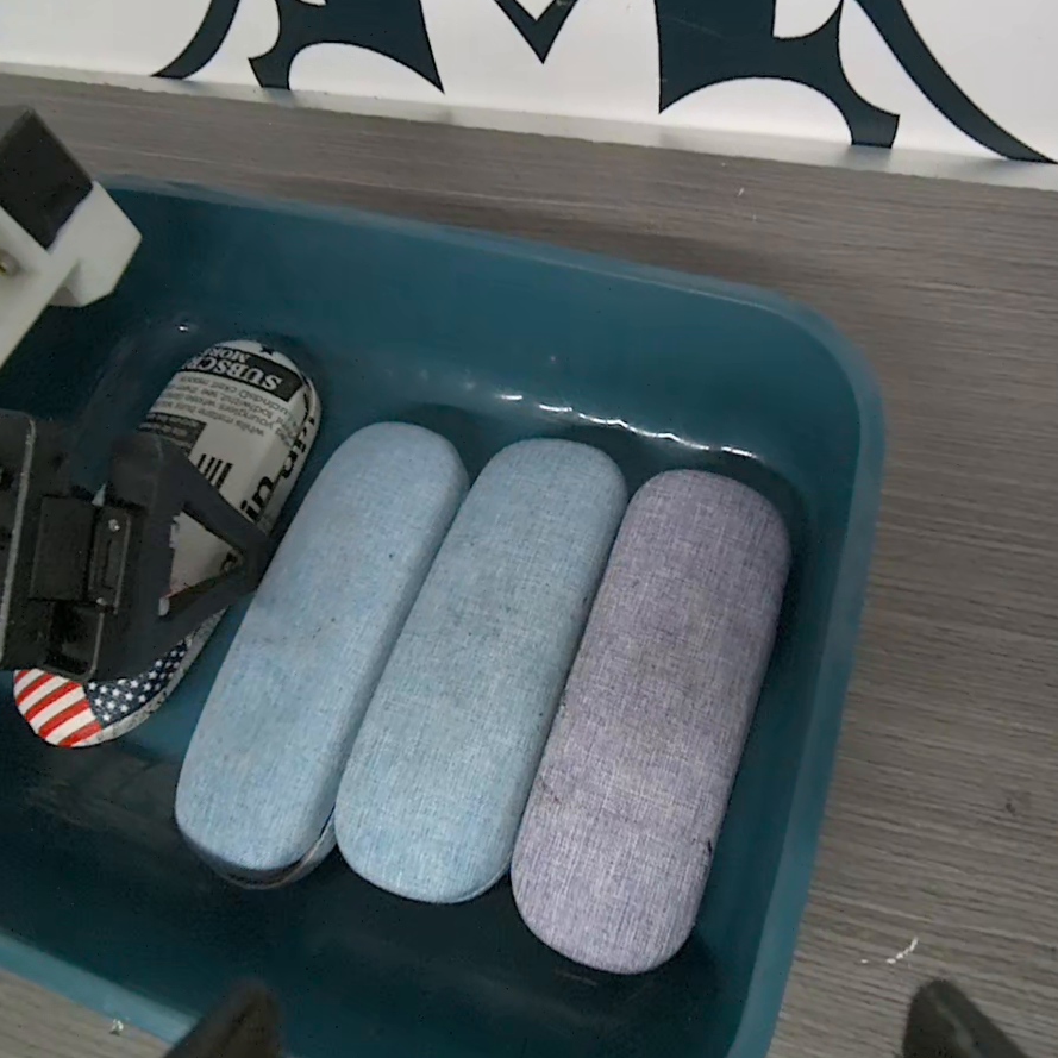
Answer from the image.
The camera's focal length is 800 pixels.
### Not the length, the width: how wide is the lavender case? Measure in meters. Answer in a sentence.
The physical width of the lavender case comes out to 0.058 metres.

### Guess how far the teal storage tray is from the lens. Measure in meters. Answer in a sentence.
The teal storage tray appears at a camera distance of 0.224 metres.

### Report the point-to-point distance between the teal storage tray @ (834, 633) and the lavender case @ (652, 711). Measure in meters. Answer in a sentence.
A straight line from the teal storage tray to the lavender case would be 0.060 metres long.

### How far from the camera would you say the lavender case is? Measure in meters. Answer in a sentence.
The distance between the lens and the lavender case is 0.248 metres.

